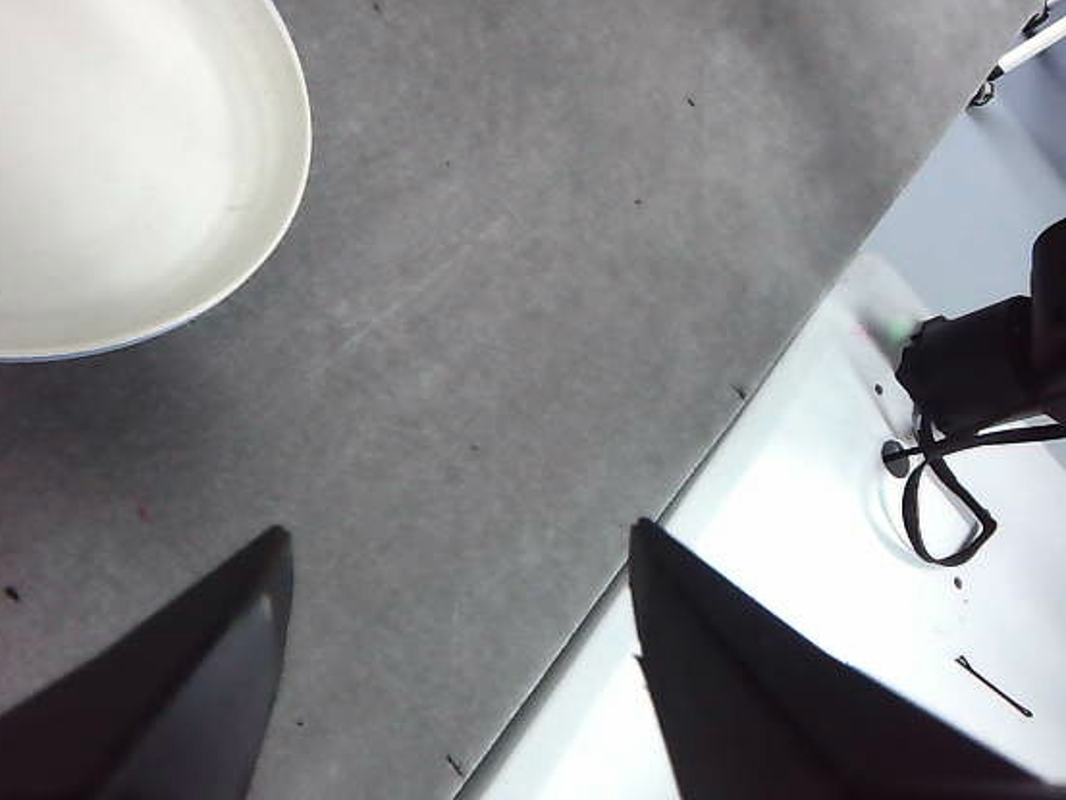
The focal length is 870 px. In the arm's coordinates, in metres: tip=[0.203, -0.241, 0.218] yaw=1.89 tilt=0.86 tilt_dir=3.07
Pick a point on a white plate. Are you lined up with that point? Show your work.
White plate: pixel (24, 106)
Going straight down, the gripper lands at: (222, 653)
Error right in the picture: about -0.090 m
Error up in the picture: about 0.174 m
Picture right, in the arm's axes = (cos(yaw), sin(yaw)) = (cos(1.89), sin(1.89)) = (-0.314, 0.949)
Picture up, in the arm's axes = (-sin(yaw), cos(yaw)) = (-0.949, -0.314)
Move = error right * picture right + error up * picture up = -0.090 * (-0.314, 0.949) + 0.174 * (-0.949, -0.314) = (-0.137, -0.140) m
Goal = tip + move = (0.203, -0.241) + (-0.137, -0.140) = (0.066, -0.381) m
Distance to move = sqrt((-0.137)^2 + (-0.140)^2) = 0.196 m
Lined up (within 0.02 m)? 0.196 >= 0.02, so no
